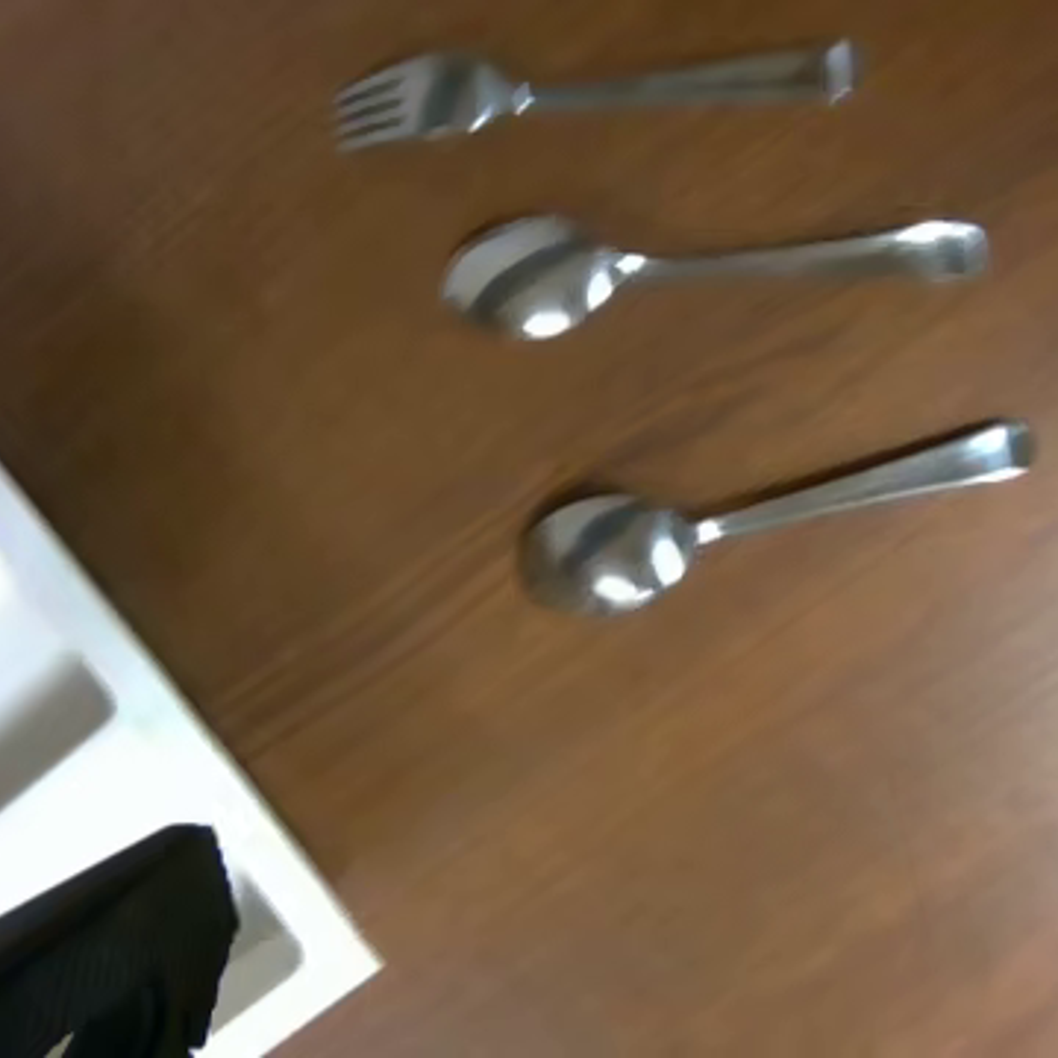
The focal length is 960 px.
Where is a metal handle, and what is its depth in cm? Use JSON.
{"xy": [985, 456], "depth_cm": 33.7}
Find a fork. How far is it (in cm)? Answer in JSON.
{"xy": [442, 92], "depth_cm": 33.7}
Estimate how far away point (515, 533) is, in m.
0.35
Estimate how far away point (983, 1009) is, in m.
0.35
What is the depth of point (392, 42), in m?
0.34
